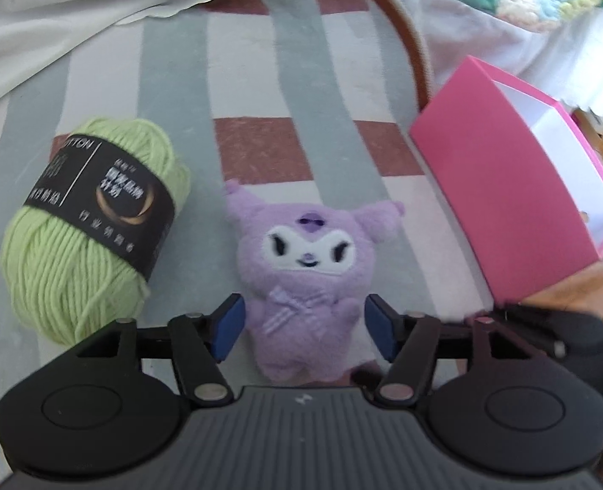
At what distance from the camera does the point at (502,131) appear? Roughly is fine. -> 203 millimeters.
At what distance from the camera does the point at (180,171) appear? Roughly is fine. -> 157 millimeters.
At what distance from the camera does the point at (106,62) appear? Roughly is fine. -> 205 millimeters.
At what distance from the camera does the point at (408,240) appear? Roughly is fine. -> 241 millimeters.
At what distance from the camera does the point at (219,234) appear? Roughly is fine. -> 195 millimeters.
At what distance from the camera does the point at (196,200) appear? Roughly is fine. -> 199 millimeters.
